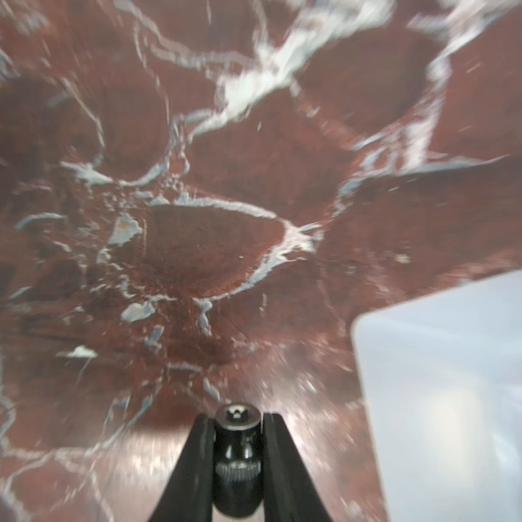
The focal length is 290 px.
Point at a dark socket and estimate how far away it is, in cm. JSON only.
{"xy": [237, 456], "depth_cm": 7.3}
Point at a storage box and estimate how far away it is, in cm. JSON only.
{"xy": [498, 361], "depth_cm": 14.1}
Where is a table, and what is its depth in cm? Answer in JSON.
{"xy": [227, 226], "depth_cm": 12.7}
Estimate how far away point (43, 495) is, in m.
0.115
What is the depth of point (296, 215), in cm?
13.1
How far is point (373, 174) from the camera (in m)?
0.136
